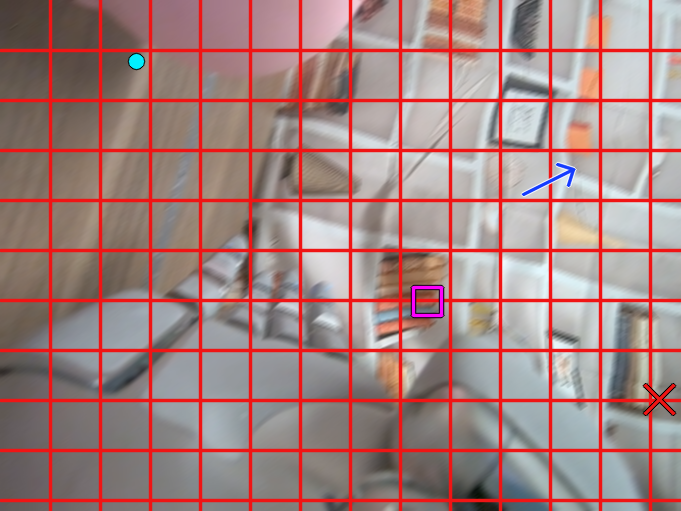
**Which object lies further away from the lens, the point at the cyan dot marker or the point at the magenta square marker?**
The point at the magenta square marker

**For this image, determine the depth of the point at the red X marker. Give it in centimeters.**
58.7 cm

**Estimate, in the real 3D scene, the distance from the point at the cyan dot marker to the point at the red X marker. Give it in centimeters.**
85.2 cm

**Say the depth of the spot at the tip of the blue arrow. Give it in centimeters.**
58.7 cm

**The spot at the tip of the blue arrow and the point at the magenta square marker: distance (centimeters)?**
33.8 cm

